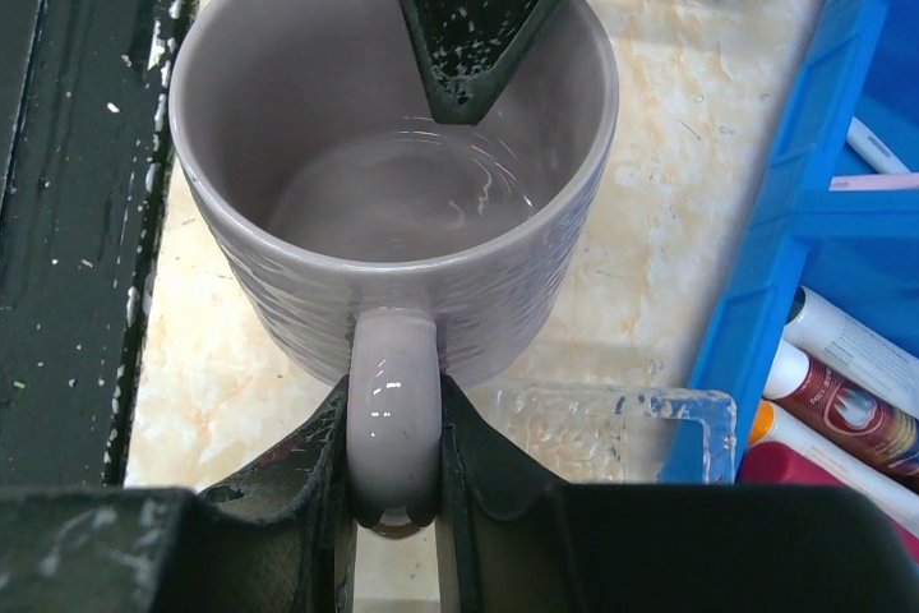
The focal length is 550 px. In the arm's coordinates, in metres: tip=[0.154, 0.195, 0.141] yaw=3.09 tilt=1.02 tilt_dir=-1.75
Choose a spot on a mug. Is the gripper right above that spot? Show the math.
Mug: at (395, 222)
Where the gripper would land: (352, 386)
Offset right in the image ≈ -0.001 m
Offset up in the image ≈ 0.047 m
Image right, in the arm's axes = (cos(yaw), sin(yaw)) = (cos(3.09), sin(3.09)) = (-0.999, 0.052)
Image up, in the arm's axes = (-sin(yaw), cos(yaw)) = (-0.052, -0.999)
Move = offset right × image right + offset up × image up = -0.001 × (-0.999, 0.052) + 0.047 × (-0.052, -0.999) = (-0.001, -0.047) m
Target = tip + move = (0.154, 0.195) + (-0.001, -0.047) = (0.153, 0.148) m
Distance to move = √((-0.001)² + (-0.047)²) = 0.047 m
Lined up (within 0.02 m)? 0.047 ≥ 0.02, so no
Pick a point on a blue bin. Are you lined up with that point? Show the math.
Blue bin: at (854, 243)
Where the gripper would land: (352, 386)
Offset right in the image ≈ 0.221 m
Offset up in the image ≈ 0.066 m
Image right, in the arm's axes = (cos(yaw), sin(yaw)) = (cos(3.09), sin(3.09)) = (-0.999, 0.052)
Image up, in the arm's axes = (-sin(yaw), cos(yaw)) = (-0.052, -0.999)
Move = offset right × image right + offset up × image up = 0.221 × (-0.999, 0.052) + 0.066 × (-0.052, -0.999) = (-0.224, -0.054) m
Target = tip + move = (0.154, 0.195) + (-0.224, -0.054) = (-0.070, 0.141) m
Distance to move = √((-0.224)² + (-0.054)²) = 0.230 m
Lined up (within 0.02 m)? 0.230 ≥ 0.02, so no
